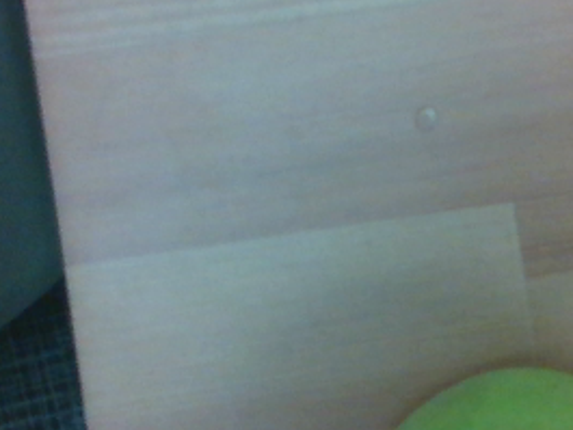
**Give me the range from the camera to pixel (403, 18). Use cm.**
26.5 centimetres

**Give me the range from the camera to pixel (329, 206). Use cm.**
26.6 centimetres

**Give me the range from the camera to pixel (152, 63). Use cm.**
26.9 centimetres

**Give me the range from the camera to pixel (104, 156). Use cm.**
27.0 centimetres

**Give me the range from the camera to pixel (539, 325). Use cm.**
26.2 centimetres

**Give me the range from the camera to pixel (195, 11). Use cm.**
26.9 centimetres

